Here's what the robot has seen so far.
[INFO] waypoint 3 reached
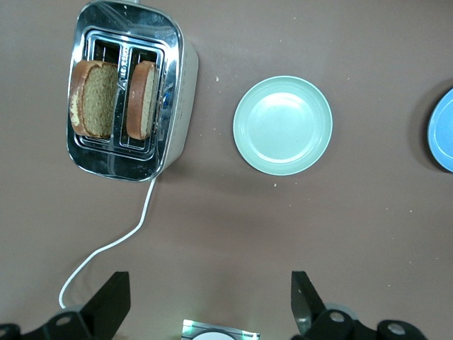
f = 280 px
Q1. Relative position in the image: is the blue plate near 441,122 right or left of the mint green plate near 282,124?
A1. Right.

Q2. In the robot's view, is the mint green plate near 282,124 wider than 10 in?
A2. No.

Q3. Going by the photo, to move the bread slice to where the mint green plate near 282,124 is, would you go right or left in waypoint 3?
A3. Right.

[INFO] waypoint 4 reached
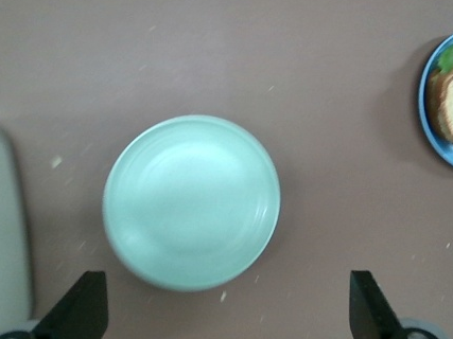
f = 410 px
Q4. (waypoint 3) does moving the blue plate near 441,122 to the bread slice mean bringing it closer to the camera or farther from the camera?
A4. Closer.

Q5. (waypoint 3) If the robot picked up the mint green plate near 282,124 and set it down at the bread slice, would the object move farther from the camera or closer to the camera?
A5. Closer.

